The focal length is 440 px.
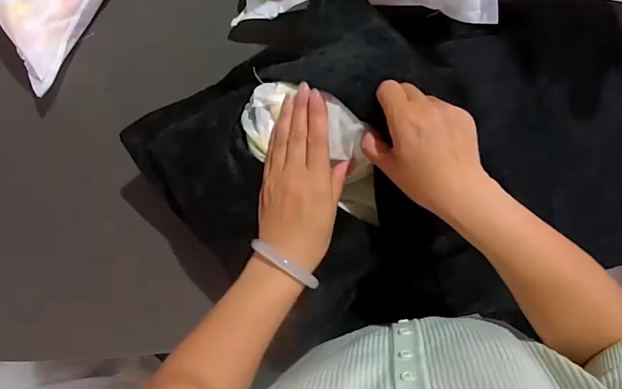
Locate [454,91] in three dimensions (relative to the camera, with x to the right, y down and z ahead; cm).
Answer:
(17.4, -12.4, 50.5)

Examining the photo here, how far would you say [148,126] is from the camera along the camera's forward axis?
1.562 ft

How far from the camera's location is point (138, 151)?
486mm

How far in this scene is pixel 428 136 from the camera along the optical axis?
1.081ft

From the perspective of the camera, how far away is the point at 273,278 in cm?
37.1

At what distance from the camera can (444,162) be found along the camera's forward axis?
1.080 feet

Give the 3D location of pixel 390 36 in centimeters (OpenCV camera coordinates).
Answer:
(8.2, -16.2, 42.6)

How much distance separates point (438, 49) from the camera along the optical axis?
1.674 feet

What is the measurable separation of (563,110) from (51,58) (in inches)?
29.21

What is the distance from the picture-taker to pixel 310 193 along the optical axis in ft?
1.207

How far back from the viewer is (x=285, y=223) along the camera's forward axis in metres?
0.374

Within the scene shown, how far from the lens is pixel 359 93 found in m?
0.369

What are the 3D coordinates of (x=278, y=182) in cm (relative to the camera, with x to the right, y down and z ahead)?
(-2.8, -1.0, 38.0)

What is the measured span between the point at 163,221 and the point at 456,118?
375 mm
